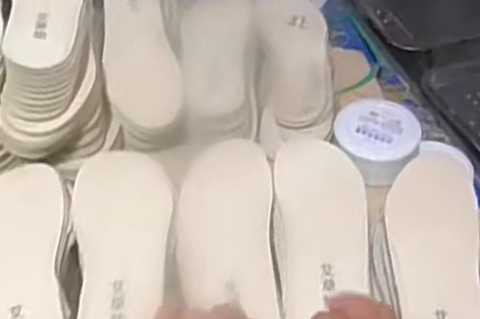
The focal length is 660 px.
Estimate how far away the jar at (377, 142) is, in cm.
80.5
